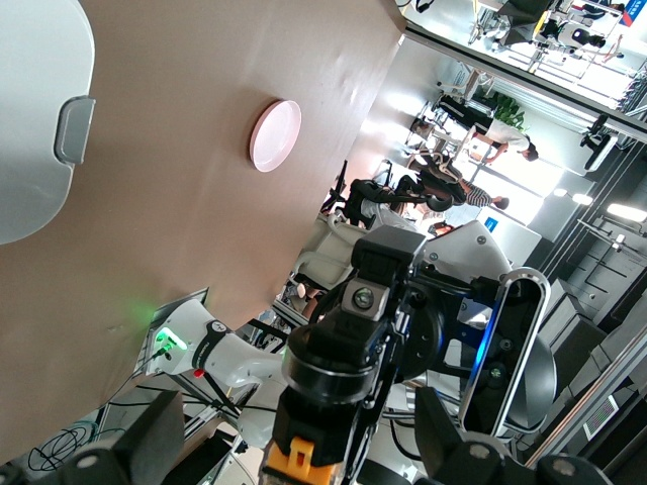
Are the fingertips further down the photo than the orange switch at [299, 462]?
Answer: no
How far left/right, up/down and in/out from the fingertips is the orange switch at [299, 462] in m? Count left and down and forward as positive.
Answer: (0.003, 0.044, 0.021)
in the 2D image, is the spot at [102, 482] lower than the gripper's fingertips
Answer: yes
